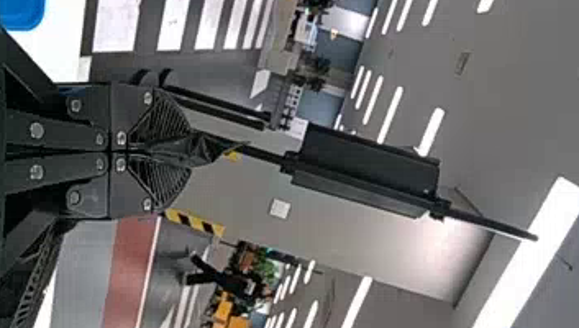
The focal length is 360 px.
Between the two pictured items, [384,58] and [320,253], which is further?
[384,58]

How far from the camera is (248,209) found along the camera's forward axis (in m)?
2.51

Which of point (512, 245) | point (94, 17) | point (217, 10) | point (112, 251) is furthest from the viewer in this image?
point (217, 10)

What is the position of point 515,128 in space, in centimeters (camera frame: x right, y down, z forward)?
(163.9, -25.5, 248.9)

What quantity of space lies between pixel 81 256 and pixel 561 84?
3137 millimetres

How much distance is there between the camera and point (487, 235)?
2360 mm

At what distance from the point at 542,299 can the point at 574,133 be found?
93.7cm

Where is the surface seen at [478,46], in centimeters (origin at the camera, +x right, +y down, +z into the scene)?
(190.5, -118.7, 345.7)

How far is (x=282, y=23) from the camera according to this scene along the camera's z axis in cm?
599.6

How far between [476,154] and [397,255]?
1.17 meters

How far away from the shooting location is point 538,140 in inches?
87.10

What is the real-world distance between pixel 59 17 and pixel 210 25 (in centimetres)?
282.2

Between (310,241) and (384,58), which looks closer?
(310,241)

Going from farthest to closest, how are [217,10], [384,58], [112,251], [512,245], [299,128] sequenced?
1. [299,128]
2. [384,58]
3. [217,10]
4. [112,251]
5. [512,245]

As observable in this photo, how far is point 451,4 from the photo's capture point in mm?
4613

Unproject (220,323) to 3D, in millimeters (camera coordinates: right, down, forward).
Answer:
(-1387, 3234, 7329)

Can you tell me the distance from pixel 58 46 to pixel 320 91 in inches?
353.09

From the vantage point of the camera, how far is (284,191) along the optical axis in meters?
2.44

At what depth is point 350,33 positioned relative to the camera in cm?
886.5

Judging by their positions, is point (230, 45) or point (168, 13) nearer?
point (168, 13)

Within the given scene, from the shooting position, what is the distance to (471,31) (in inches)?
146.88

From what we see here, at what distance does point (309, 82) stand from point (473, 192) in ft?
22.11

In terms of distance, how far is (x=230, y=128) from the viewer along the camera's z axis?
253.7cm
